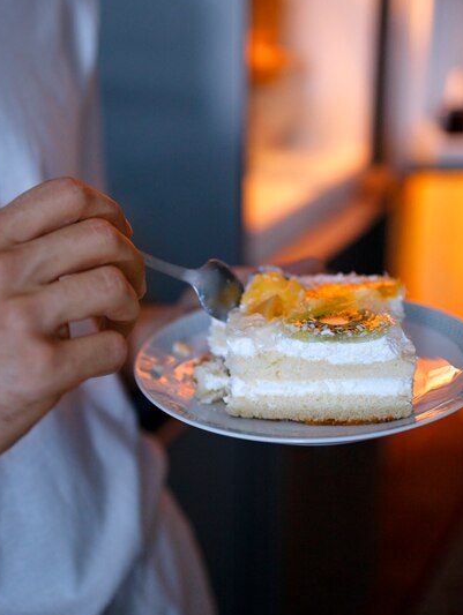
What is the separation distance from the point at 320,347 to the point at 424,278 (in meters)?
2.09

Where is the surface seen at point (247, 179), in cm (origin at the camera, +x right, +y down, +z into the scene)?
(3, -21, 128)

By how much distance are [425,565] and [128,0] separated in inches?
58.6

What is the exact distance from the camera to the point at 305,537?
148 cm

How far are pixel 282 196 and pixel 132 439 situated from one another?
33.9 inches

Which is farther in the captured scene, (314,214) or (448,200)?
(448,200)

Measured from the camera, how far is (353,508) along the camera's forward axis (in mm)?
1714

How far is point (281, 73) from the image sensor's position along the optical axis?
1901mm

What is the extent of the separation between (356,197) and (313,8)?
19.1 inches

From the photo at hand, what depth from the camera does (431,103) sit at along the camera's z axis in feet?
7.42

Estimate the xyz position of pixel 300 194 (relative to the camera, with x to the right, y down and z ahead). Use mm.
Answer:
(142, -232, 1567)

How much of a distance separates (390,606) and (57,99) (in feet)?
5.01

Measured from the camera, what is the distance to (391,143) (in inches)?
86.1

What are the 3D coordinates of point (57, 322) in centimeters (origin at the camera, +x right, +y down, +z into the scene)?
(-10, 1, 44)

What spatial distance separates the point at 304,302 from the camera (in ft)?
2.05

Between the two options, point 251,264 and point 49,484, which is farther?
point 251,264

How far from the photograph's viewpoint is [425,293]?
2.62 m

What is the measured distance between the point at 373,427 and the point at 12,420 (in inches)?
9.5

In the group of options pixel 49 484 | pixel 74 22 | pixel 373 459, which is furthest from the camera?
pixel 373 459

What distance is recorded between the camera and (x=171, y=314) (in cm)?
88

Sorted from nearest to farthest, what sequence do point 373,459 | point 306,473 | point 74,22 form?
point 74,22 < point 306,473 < point 373,459

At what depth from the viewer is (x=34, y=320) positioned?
1.41 feet

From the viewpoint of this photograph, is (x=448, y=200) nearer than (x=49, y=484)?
No
